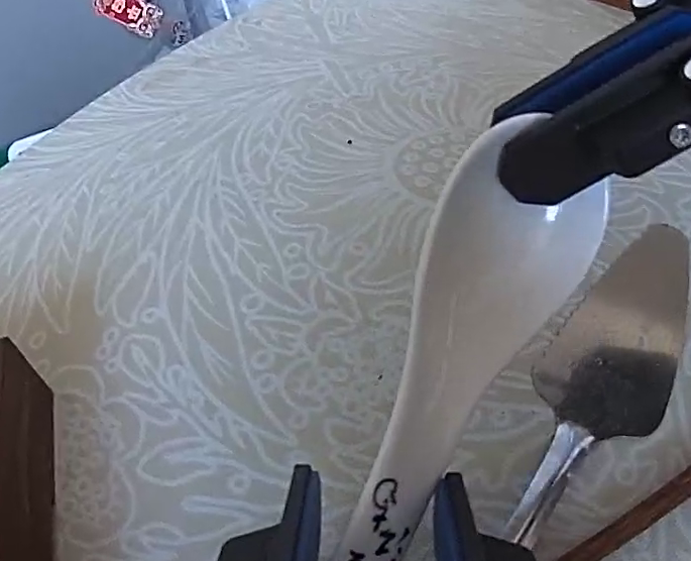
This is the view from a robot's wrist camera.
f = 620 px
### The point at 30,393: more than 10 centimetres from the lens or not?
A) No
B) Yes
B

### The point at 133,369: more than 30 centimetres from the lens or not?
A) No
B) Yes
A

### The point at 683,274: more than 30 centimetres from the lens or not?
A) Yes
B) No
B

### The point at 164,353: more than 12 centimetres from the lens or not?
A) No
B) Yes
B

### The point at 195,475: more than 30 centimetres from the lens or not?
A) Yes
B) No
B

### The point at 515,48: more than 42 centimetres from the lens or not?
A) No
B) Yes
A

